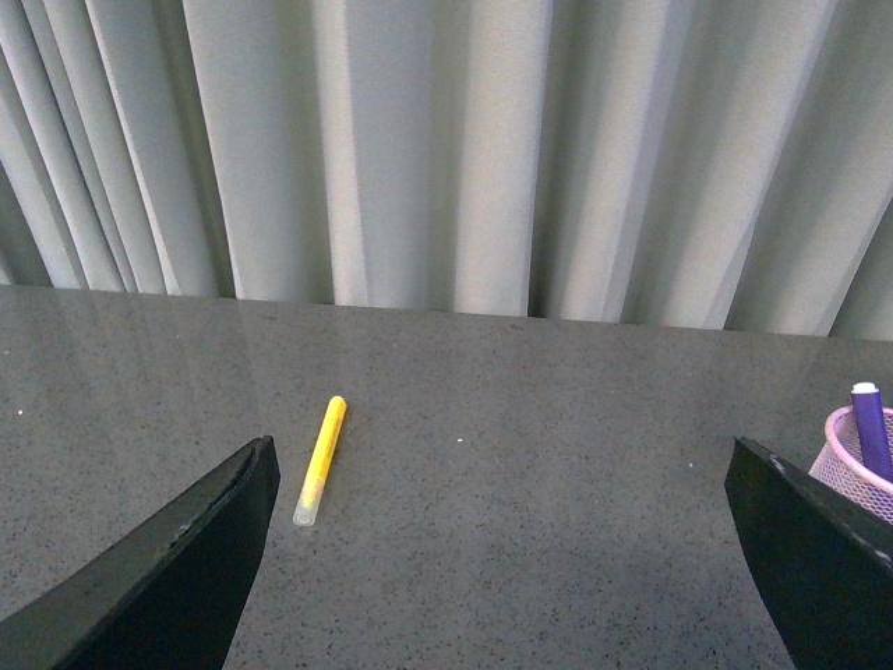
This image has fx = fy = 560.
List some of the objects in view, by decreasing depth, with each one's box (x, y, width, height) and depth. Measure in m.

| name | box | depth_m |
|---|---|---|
| gray curtain | [0, 0, 893, 339] | 0.598 |
| yellow marker | [293, 396, 54, 129] | 0.395 |
| purple marker | [851, 382, 42, 100] | 0.362 |
| pink mesh basket | [809, 406, 84, 117] | 0.346 |

